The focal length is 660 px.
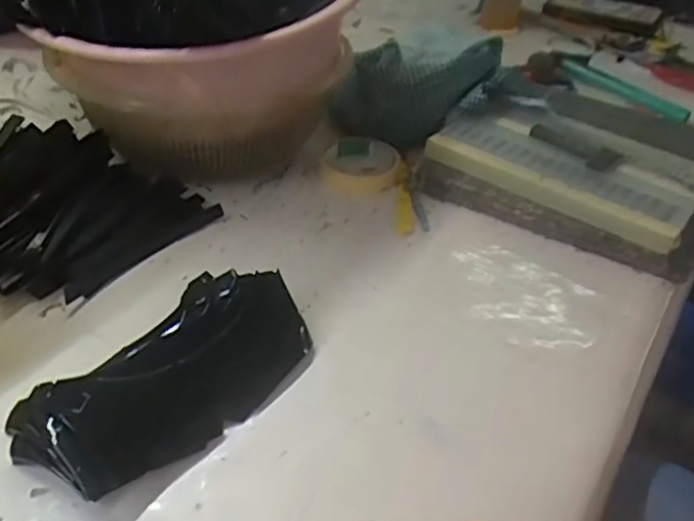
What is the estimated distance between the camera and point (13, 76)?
0.742 metres

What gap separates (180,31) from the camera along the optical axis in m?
0.515

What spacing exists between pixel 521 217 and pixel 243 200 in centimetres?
28.3

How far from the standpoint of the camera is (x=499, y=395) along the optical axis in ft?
1.689

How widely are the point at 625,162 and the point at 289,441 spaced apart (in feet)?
1.448

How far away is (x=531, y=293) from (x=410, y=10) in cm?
64.4

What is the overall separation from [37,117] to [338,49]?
348mm

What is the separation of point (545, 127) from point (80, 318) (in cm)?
49.7

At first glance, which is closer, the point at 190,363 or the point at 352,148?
the point at 190,363

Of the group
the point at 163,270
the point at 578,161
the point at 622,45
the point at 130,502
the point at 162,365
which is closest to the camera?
the point at 130,502

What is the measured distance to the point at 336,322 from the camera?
55.3 centimetres

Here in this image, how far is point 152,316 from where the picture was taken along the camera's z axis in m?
0.554

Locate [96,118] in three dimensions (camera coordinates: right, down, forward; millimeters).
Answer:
(-247, -140, 649)

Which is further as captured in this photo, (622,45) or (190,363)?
(622,45)

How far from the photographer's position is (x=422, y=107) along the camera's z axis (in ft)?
2.413

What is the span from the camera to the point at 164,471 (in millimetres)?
433

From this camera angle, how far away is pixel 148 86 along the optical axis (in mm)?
569

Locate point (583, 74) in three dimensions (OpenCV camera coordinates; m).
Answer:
(0.297, -0.233, 0.822)

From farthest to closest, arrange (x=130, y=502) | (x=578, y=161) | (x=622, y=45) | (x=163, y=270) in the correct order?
(x=622, y=45), (x=578, y=161), (x=163, y=270), (x=130, y=502)

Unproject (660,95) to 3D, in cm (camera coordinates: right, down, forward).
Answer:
(37.3, -19.6, 78.0)

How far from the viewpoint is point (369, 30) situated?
3.240 ft

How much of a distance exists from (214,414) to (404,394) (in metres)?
0.140

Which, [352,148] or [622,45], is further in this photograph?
[622,45]
